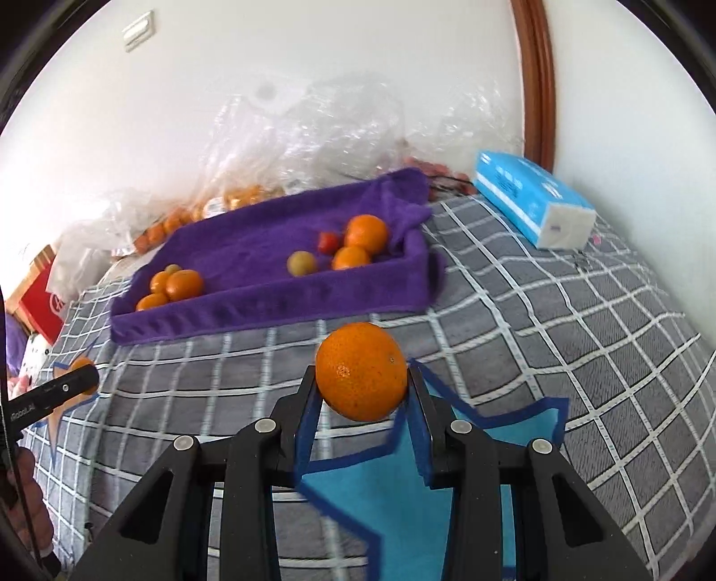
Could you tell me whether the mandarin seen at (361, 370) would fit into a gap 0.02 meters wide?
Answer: No.
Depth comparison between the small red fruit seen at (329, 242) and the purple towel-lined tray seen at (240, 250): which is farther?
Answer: The purple towel-lined tray.
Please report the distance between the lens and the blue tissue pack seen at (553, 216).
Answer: About 21.0 centimeters.
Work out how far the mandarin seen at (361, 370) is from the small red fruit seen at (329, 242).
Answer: About 19.4 centimeters.
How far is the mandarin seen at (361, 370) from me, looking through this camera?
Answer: About 9.4 centimeters.
